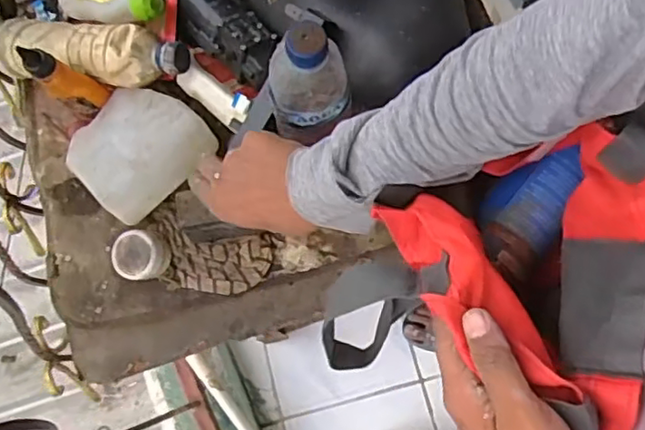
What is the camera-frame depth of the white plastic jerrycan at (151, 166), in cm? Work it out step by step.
Edge pixels: (184, 103), (91, 196)
Actual span parallel to the image plane ~ 13.2 cm
Span in pixels = sqrt((184 - 91)**2 + (196 - 103)**2) = 132 px
Focal length ~ 620 px
Depth = focal length * actual span / span in pixels = 620 * 13.2 / 132 = 62.0 cm
